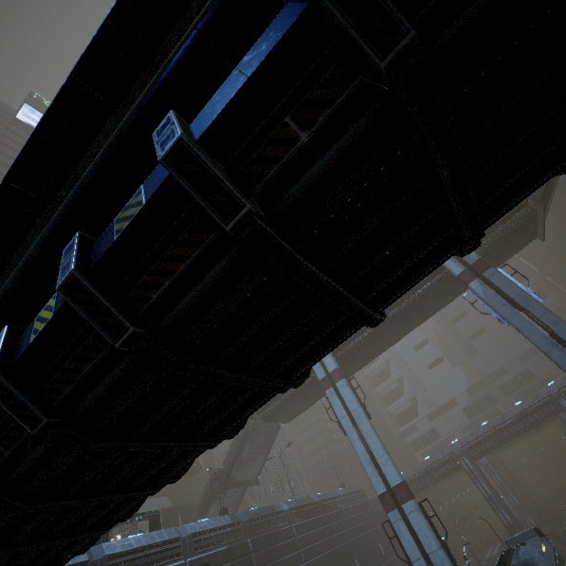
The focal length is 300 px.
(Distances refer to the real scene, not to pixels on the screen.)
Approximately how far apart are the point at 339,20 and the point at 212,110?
95cm

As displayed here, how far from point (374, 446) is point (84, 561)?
18.7 m

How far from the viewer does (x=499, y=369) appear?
73.5 m

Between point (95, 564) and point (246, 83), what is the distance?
81.4 feet

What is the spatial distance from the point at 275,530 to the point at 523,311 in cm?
2707

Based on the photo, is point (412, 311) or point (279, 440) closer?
point (412, 311)

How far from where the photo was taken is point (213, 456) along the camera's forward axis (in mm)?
59692

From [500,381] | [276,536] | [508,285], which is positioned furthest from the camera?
[500,381]

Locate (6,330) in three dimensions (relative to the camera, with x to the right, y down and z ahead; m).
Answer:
(-2.71, 0.47, 2.97)

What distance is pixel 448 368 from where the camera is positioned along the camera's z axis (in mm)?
79768

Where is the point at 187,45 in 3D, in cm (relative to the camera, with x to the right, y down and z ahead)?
(-74, -184, 235)

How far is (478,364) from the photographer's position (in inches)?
2998

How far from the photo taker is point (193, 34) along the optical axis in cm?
233

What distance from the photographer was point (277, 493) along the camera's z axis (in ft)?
161

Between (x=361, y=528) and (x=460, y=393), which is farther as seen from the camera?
(x=460, y=393)

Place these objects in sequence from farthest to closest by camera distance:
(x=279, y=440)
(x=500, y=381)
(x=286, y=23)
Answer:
(x=500, y=381) → (x=279, y=440) → (x=286, y=23)

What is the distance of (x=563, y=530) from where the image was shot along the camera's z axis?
44.0 m

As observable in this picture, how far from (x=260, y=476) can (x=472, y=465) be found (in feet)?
106

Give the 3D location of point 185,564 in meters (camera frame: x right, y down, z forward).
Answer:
(-6.40, 18.48, 19.98)

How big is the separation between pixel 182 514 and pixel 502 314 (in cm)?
4621

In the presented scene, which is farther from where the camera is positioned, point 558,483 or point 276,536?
point 558,483

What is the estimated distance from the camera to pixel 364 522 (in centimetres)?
3688

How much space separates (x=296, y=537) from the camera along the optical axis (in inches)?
1108
